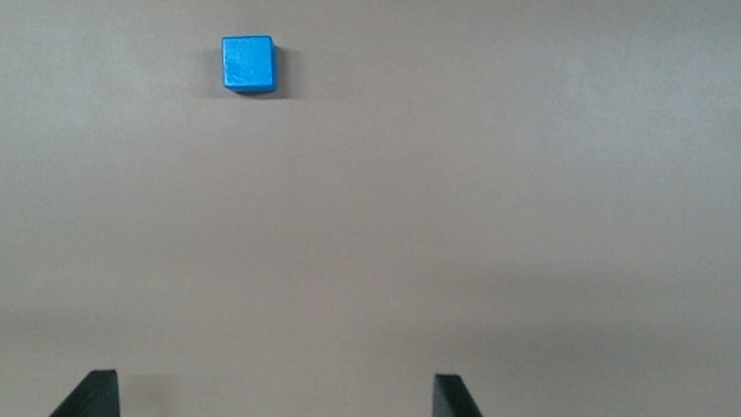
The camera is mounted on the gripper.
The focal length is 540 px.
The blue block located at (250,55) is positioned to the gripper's left.
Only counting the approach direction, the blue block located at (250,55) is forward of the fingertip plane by 37.2 cm.
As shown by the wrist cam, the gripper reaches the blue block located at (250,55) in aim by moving up.
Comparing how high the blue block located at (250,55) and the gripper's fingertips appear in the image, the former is higher.
